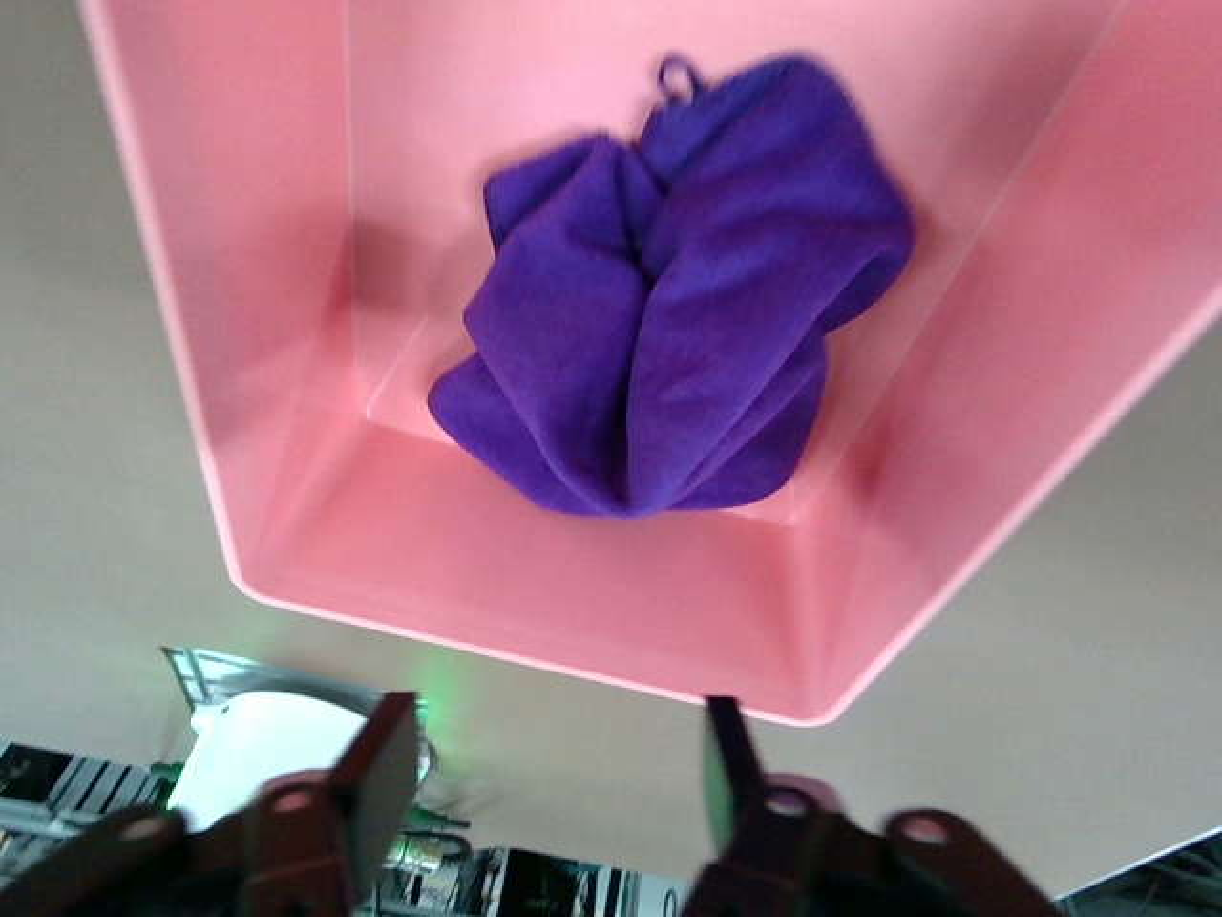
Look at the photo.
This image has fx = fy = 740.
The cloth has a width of 13.5cm.
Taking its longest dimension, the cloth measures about 18.9cm.
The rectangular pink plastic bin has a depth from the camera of 23.3cm.
